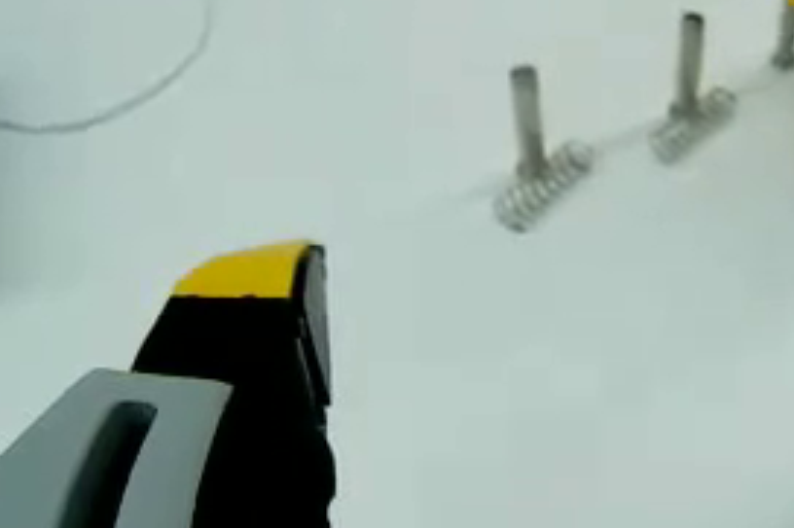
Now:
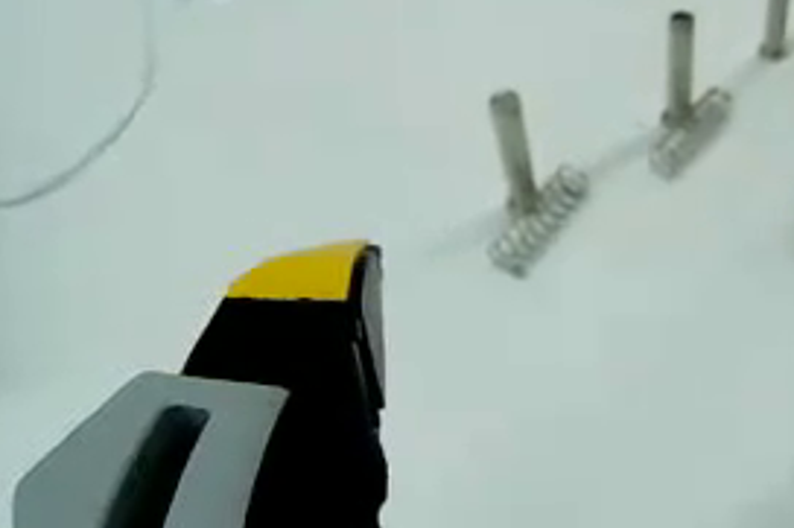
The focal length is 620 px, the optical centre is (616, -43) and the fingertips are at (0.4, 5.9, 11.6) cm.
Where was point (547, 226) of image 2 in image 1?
[551, 191]
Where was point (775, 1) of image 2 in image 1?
[787, 15]
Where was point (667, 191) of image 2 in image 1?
[667, 174]
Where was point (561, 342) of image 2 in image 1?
[547, 294]
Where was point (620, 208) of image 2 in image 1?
[621, 184]
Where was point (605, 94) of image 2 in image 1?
[618, 76]
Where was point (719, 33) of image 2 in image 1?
[728, 38]
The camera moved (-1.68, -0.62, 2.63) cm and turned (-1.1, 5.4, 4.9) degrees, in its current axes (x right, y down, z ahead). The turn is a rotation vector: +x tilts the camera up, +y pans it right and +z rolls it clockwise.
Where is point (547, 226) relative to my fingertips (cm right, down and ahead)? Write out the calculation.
Same point in image 1: (551, 191)
Lens distortion: too large to triangulate
Estimated depth: about 23.2 cm
Right of the camera: about -2.8 cm
Down from the camera: about 10.8 cm
From the fingertips = (right, down, depth) - fingertips = (-2.8, 10.8, 23.2) - (0.4, 5.9, 11.6) = (-3.2, 4.9, 11.6) cm
Between the fingers? no
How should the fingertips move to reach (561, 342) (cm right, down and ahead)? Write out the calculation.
Same point in image 1: (547, 294)
Lens distortion: too large to triangulate
Estimated depth: about 18.3 cm
Right of the camera: about -1.9 cm
Down from the camera: about 13.3 cm
From the fingertips = (right, down, depth) - fingertips = (-1.9, 13.3, 18.3) - (0.4, 5.9, 11.6) = (-2.3, 7.4, 6.7) cm
Between the fingers? no
